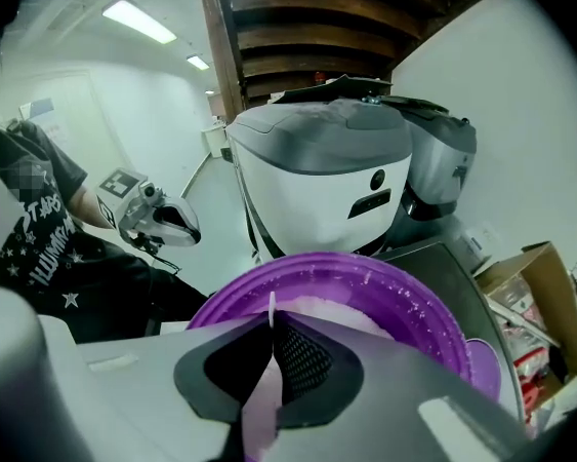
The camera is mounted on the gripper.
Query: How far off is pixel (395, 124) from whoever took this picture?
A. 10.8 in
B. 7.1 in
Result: A
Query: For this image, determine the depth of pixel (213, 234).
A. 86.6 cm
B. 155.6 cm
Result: B
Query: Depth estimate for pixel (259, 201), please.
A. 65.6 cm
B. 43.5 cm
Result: B
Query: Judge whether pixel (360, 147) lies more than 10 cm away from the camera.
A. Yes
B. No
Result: A
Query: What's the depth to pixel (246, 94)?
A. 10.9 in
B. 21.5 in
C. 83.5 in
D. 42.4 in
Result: D
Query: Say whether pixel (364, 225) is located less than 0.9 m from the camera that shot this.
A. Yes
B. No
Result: A
